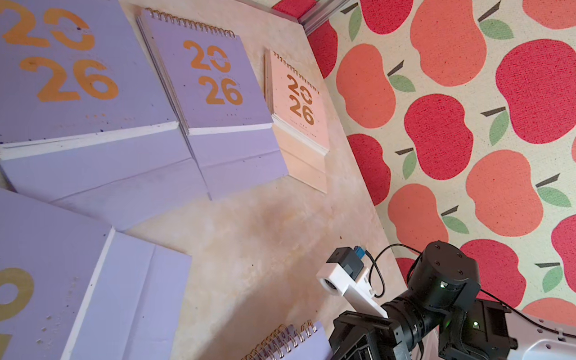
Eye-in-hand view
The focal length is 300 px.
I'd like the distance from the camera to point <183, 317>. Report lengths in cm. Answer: Somewhere near 29.8 centimetres.
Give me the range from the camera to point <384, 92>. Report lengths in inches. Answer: Looks like 28.2 inches.
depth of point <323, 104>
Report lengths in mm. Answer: 674 millimetres.
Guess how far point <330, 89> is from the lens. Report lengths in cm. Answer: I'd say 79.7 centimetres.
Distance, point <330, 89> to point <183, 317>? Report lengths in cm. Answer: Approximately 64.2 centimetres.
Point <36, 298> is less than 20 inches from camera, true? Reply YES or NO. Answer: YES
